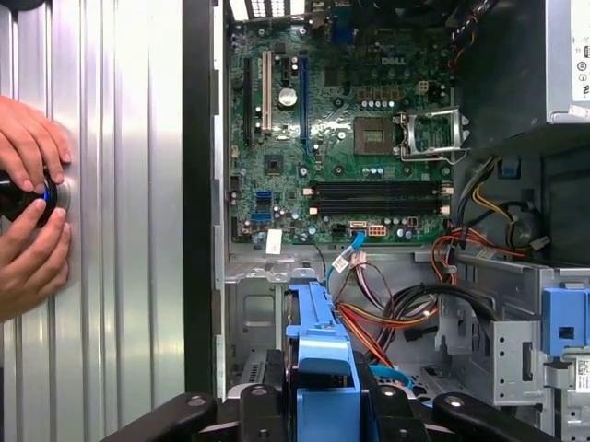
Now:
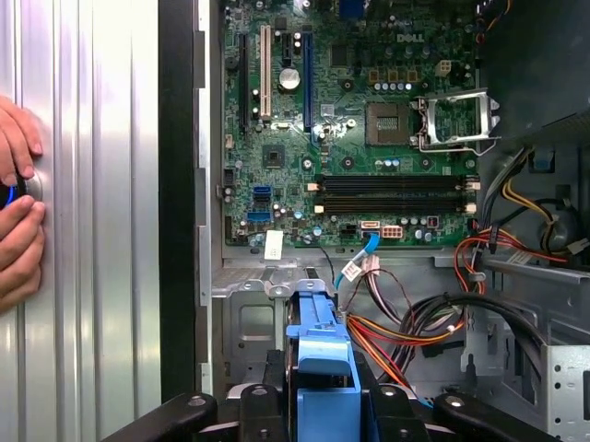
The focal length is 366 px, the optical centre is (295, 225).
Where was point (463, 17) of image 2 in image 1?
[439, 43]
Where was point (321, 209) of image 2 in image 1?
[315, 211]
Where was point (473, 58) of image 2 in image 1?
[448, 78]
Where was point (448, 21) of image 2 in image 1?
[426, 47]
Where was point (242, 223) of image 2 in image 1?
[247, 223]
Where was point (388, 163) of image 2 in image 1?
[374, 170]
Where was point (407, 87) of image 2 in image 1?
[391, 104]
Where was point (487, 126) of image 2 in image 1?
[459, 139]
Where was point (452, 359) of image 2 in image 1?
[428, 340]
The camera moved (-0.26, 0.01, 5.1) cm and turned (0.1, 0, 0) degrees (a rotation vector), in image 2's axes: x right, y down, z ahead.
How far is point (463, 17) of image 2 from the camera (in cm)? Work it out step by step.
Same point in image 1: (439, 43)
Lens distortion: small
With the camera's turn undone = (439, 43) rotated by (-0.1, 0, 0) degrees = (439, 44)
Disparity in y = 44 - 17 = 27 px
Pixels from centre = 44 - 225 = -181 px
Depth = (focal length * move down - pixels from centre * move ahead) / disparity = (366 * 0.01 - (-181) * 5.1) / 27 = (3.66 - (-923.1)) / 27 = 926.76 / 27 = 34.3 cm
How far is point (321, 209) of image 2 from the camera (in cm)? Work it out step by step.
Same point in image 1: (315, 211)
Lens distortion: small
With the camera's turn undone = (315, 211) rotated by (-0.1, 0, 0) degrees = (315, 212)
Disparity in x = 315 - 321 = -6 px, too small to triangulate
Depth by eye ≈ 33.0 cm
